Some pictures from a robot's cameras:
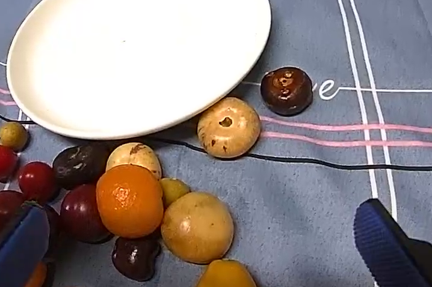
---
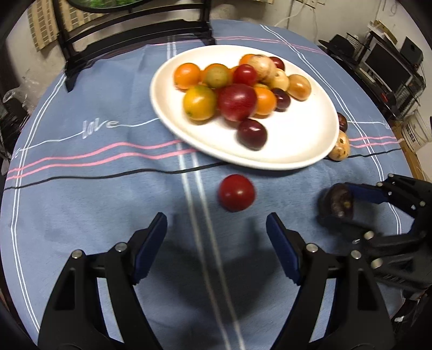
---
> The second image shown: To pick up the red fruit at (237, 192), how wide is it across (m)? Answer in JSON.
{"result_m": 0.033}
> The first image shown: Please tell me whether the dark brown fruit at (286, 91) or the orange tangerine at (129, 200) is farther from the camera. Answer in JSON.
{"result": "dark brown fruit"}
